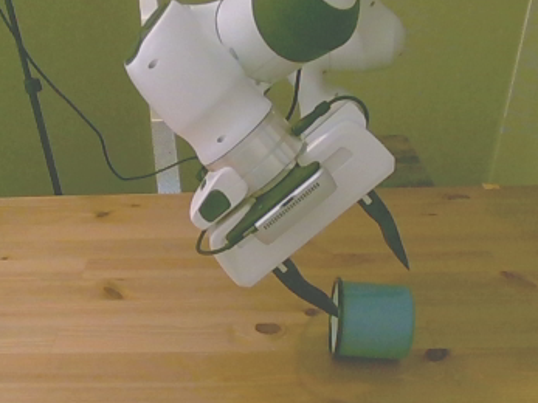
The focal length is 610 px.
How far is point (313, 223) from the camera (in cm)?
59.6
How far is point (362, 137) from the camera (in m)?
0.568
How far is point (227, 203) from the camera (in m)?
0.569
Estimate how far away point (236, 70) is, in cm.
54.0
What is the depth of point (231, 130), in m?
0.538
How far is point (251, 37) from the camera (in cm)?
53.8
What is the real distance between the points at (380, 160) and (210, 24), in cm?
20.5
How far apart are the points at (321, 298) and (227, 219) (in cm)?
13.7
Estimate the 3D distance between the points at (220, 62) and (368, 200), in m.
0.196
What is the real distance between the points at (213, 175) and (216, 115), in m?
0.066
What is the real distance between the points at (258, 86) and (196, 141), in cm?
8.6
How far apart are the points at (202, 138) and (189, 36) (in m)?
0.088
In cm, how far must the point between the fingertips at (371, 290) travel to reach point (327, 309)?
5.1
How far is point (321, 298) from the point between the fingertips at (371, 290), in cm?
5.6
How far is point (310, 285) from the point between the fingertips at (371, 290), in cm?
6.8
